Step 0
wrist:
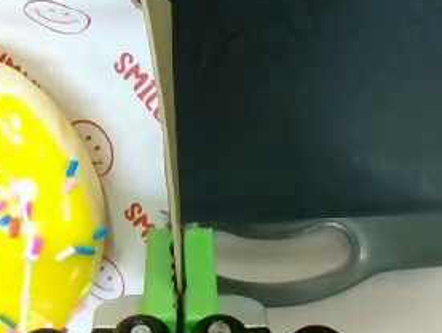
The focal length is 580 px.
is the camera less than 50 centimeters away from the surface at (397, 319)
Yes
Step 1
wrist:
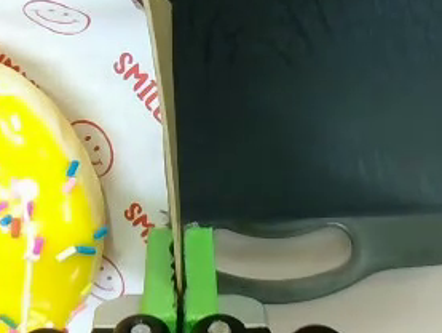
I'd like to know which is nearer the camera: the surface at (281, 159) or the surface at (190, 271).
surface at (190, 271)
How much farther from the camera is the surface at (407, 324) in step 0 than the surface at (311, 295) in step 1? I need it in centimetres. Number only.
5.0
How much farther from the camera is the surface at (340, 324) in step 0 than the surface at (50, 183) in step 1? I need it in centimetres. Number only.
21.8
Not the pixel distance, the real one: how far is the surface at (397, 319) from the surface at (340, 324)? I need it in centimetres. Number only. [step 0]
3.7
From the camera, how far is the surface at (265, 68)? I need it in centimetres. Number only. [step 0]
27.5
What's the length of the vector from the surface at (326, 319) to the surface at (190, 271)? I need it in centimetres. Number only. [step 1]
25.8
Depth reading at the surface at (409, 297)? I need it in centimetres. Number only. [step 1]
35.1
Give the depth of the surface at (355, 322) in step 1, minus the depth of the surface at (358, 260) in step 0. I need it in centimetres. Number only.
5.8
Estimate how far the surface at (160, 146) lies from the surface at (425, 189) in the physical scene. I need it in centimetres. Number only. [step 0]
20.1
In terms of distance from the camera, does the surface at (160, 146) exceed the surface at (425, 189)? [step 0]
No
